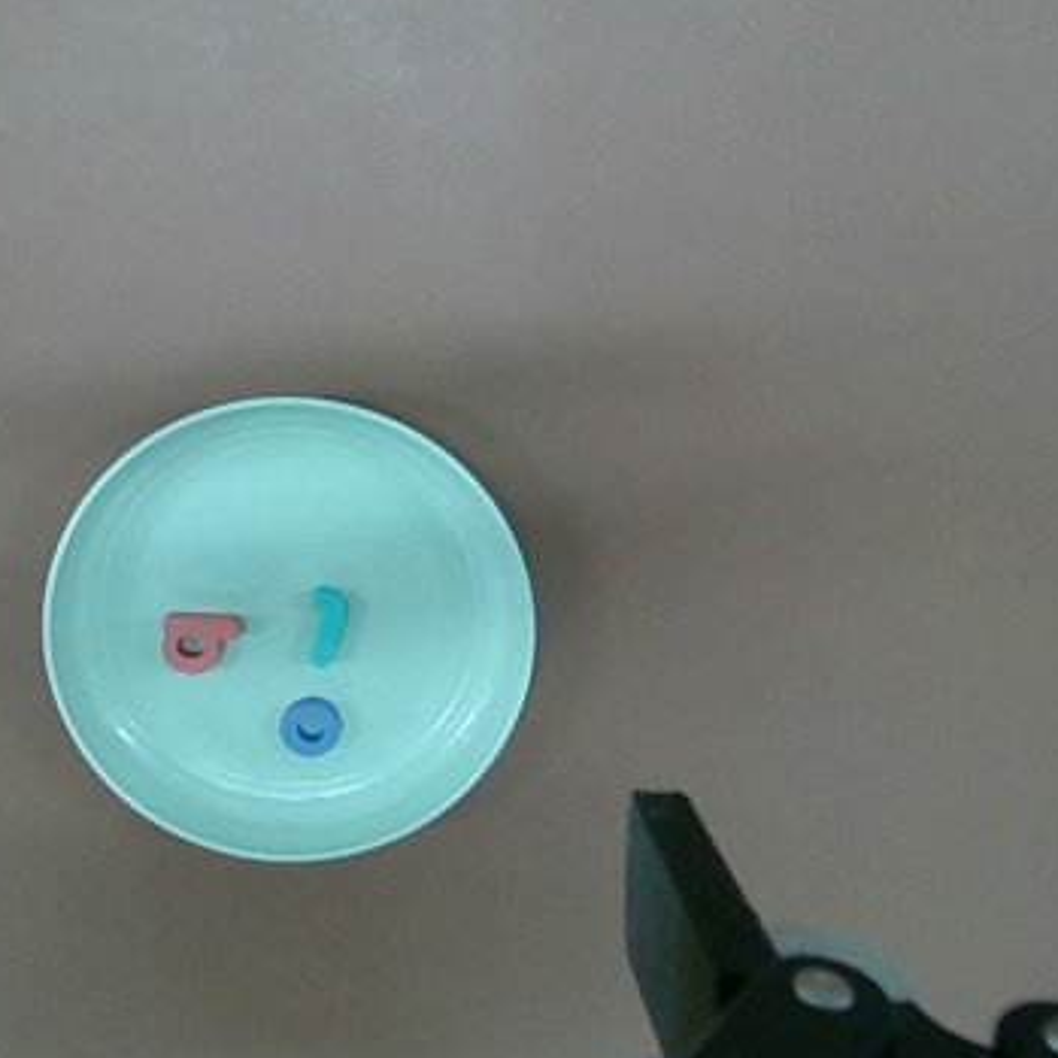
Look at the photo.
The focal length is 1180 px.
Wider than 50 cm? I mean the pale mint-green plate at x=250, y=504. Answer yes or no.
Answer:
No.
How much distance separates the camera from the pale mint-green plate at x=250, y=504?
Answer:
Somewhere near 48.4 cm.
